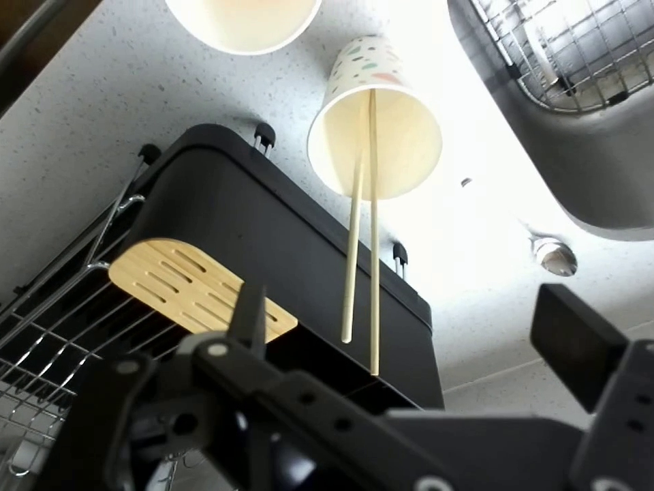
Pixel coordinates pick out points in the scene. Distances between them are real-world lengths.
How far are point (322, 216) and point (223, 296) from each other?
0.141 metres

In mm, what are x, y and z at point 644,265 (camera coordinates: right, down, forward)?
(337, 21, 547)

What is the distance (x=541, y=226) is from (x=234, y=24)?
0.367 meters

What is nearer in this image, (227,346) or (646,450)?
(646,450)

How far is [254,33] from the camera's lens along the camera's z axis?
0.291m

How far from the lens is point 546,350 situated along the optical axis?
0.157 metres

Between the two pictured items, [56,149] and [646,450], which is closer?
[646,450]

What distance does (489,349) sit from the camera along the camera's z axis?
65.9cm

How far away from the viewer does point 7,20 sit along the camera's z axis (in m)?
1.215

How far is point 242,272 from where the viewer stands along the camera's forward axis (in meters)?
0.300

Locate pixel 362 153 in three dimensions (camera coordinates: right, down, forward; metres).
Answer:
(0.025, -0.064, 0.353)

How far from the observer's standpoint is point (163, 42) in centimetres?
38.7

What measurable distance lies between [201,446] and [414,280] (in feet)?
1.552

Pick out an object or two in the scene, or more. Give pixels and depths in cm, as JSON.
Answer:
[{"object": "black utensil holder", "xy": [267, 205], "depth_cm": 36.5}, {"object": "speckled paper cup", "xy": [369, 65], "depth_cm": 31.1}, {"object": "slotted wooden lid", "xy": [192, 283], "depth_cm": 29.4}]

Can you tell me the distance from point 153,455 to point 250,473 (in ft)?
0.084

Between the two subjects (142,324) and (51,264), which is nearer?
(51,264)

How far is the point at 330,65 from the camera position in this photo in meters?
0.399

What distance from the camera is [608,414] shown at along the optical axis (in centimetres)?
9.1
